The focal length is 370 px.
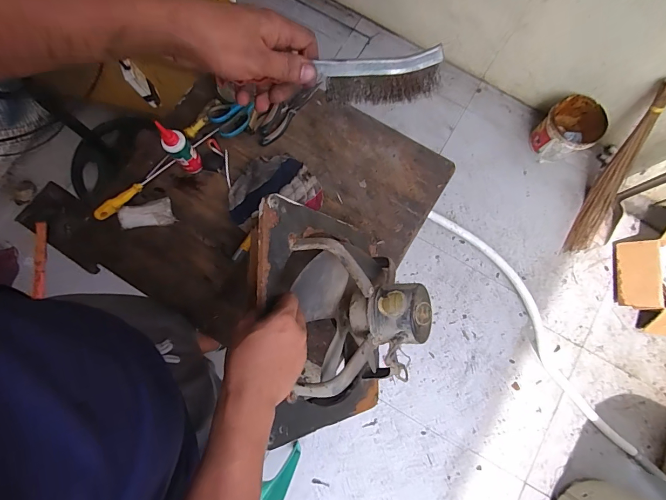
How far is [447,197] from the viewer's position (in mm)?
1493

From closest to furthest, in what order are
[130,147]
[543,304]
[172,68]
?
[172,68] → [130,147] → [543,304]

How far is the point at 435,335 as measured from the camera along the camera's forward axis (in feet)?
4.561

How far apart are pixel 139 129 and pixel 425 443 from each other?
5.371ft

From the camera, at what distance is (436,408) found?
1.345m

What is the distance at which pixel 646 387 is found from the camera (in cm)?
160.6

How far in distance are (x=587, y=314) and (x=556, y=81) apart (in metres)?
1.007

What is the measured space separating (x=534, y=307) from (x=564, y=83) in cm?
88.5

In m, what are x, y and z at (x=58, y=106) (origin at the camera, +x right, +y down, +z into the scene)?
(-0.887, -0.463, 1.188)

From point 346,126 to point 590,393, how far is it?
5.274 ft

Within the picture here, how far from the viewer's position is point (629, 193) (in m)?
1.512

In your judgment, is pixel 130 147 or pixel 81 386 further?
pixel 130 147

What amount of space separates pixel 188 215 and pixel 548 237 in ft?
4.564

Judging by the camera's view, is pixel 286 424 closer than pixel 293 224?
Yes

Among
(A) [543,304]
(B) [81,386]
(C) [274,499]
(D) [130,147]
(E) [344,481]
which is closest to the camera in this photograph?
(B) [81,386]

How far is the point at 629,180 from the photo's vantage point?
1.618m

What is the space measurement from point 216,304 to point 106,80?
88.0 centimetres

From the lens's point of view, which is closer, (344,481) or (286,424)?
(286,424)

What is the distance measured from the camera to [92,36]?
0.300m

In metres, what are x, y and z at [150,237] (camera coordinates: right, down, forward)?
(-0.365, -0.024, 0.734)

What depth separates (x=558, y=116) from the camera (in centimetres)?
151.8

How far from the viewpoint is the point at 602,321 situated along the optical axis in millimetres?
1644

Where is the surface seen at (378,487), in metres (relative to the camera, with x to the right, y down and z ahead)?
(0.161, 0.838, 1.296)
